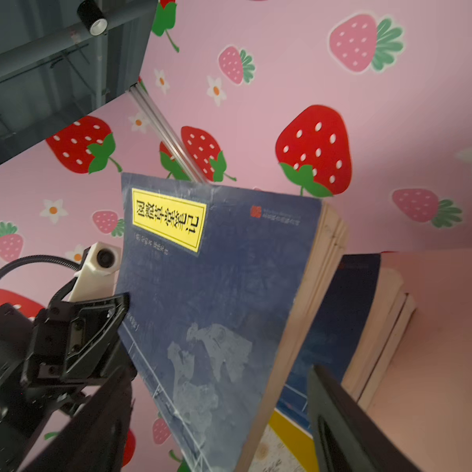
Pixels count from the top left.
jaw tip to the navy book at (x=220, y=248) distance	0.072 metres
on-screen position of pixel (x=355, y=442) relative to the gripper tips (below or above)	below
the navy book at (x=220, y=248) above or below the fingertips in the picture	above
